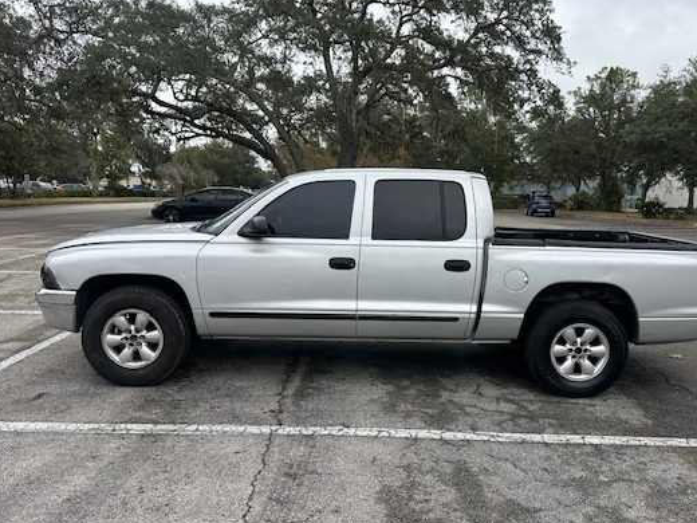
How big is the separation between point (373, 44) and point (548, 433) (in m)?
23.2

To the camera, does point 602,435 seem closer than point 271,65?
Yes

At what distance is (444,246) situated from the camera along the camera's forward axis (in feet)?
15.6

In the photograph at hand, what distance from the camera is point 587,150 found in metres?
43.2

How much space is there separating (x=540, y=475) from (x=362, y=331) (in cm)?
183

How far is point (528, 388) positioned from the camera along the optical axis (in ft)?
16.6

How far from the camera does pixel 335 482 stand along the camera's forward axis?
11.3 ft

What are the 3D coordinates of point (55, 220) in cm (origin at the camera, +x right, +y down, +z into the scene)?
(-1250, -175, 2626)

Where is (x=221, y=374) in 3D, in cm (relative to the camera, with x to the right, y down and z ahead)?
(-111, 100, 533)

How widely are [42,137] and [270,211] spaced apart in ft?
126

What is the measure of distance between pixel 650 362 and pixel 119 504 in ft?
16.5

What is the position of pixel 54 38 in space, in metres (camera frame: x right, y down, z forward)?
(-12.72, -9.67, 26.62)

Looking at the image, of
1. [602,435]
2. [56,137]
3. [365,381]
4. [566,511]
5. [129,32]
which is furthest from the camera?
[56,137]

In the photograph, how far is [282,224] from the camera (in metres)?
4.91

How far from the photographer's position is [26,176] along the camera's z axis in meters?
47.0

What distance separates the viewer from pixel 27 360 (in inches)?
227

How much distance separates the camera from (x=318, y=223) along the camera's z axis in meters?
4.88

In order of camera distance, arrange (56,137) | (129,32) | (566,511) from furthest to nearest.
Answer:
(56,137), (129,32), (566,511)

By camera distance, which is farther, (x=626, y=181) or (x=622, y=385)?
(x=626, y=181)

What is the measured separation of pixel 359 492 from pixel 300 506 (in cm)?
34

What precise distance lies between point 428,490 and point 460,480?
23 centimetres

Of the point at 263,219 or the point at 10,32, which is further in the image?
the point at 10,32

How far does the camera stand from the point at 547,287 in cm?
475
